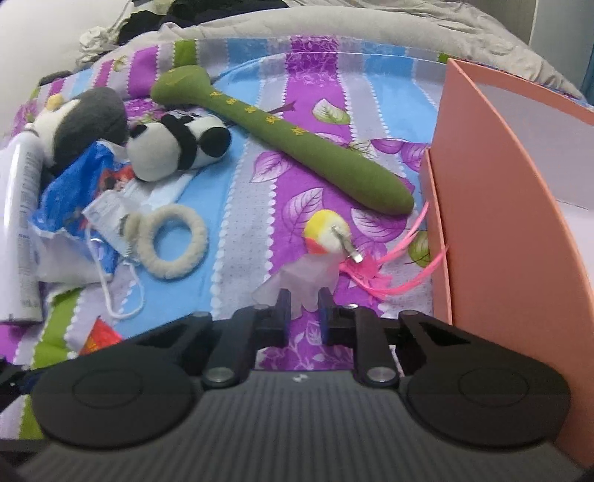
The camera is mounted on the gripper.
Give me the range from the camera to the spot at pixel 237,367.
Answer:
0.064 meters
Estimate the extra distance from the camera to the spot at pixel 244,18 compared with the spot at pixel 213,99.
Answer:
0.120 meters
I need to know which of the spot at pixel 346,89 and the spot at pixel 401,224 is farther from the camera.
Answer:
the spot at pixel 346,89
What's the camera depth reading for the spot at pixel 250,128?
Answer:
0.275 meters
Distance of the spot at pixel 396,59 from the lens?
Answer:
0.346 meters
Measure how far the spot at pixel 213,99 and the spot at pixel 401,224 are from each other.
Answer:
0.270 meters
